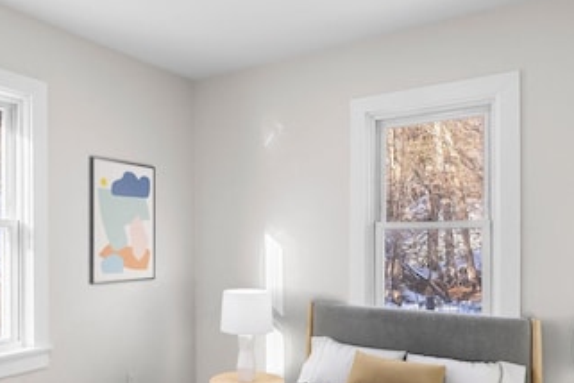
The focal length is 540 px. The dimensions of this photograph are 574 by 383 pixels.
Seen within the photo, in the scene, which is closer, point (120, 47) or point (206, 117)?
point (120, 47)

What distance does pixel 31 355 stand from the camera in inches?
111

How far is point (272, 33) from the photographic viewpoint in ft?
11.1

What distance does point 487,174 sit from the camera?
3.22 m

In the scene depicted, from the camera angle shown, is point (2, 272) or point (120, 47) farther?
point (120, 47)

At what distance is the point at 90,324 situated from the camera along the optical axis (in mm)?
3227

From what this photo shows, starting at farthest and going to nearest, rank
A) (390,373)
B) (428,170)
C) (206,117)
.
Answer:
(206,117)
(428,170)
(390,373)

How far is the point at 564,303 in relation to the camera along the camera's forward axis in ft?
9.39

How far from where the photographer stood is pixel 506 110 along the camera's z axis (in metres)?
3.07

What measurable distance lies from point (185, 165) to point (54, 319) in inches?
61.6

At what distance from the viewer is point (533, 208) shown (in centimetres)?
299

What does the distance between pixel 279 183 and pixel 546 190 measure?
1625 millimetres

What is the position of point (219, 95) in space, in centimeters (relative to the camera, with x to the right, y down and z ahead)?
(-53, -71, 413)

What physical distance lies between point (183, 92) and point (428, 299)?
235cm

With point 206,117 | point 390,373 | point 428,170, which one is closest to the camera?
point 390,373

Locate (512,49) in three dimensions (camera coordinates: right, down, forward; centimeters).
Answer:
(120, -75, 312)

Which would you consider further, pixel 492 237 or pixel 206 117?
pixel 206 117

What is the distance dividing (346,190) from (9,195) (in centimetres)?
203

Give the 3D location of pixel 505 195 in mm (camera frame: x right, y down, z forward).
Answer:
(1165, 39, 3037)

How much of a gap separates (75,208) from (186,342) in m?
1.44

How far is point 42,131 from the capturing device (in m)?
3.00

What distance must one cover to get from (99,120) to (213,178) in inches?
39.3

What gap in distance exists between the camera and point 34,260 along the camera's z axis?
9.53 feet
